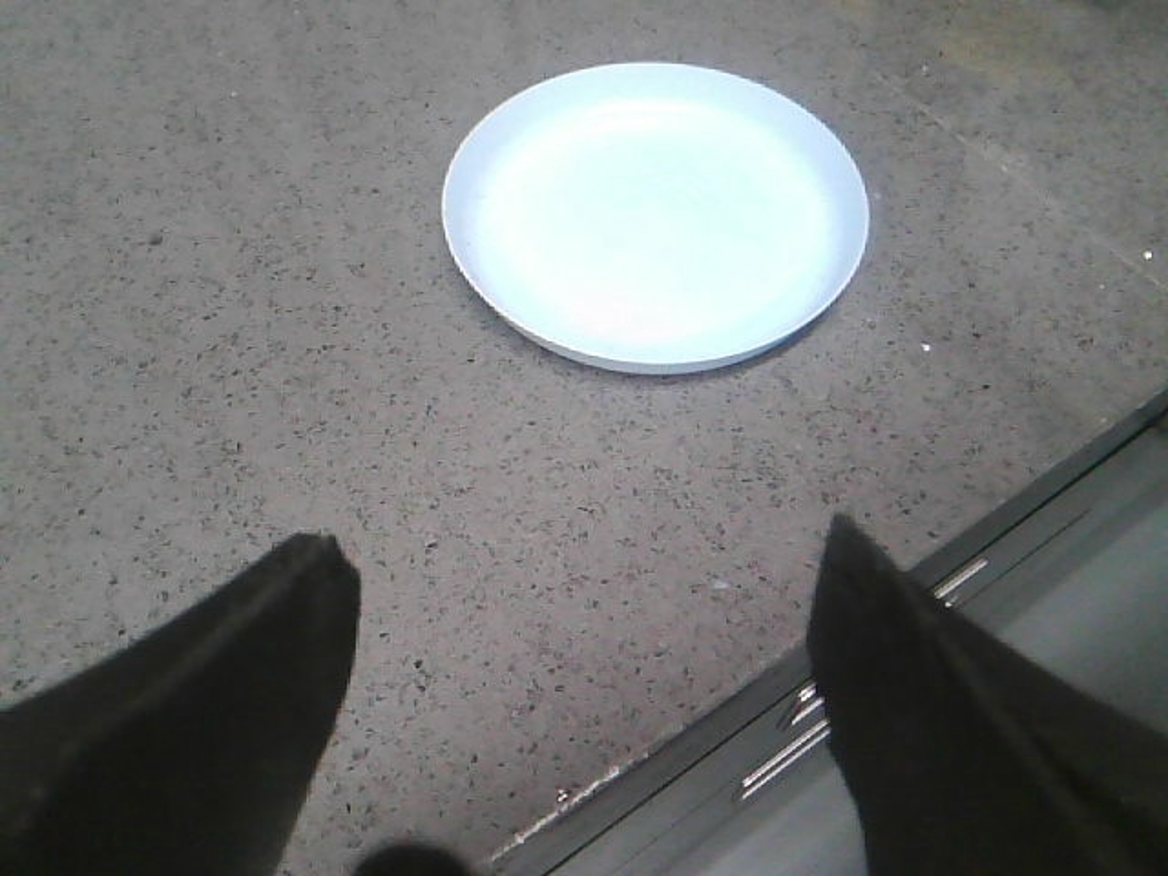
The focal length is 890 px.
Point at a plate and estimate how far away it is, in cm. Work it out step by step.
Pixel: (654, 218)
Opposite edges: (444, 218), (867, 218)
Size in the image = 867 - 444 = 423 px
Physical size ≈ 18.1 cm
Depth = focal length × physical size / size in the image = 890 × 18.1 / 423 = 38.1 cm
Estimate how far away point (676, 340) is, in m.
0.363
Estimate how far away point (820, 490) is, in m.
0.329
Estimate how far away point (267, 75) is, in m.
0.470
